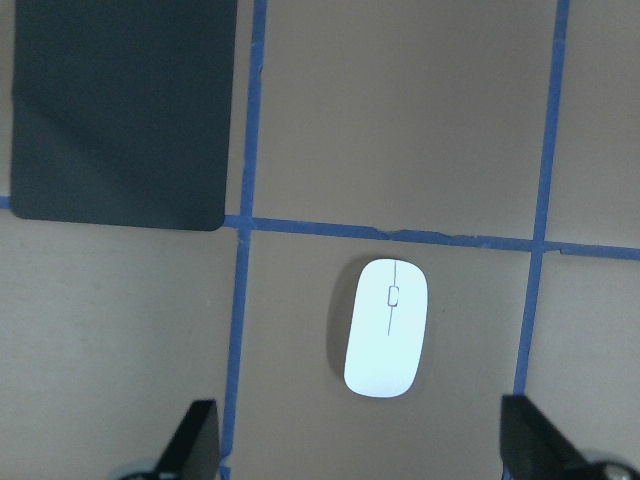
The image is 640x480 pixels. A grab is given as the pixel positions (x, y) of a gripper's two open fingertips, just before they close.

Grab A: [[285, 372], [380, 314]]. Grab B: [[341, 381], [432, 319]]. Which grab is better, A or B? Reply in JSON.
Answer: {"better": "B", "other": "finger_hits_object"}

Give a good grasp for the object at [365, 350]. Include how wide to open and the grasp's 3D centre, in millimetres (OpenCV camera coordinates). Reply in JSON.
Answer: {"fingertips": [[335, 319], [431, 333]], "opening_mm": 79, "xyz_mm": [50, 70, 377]}

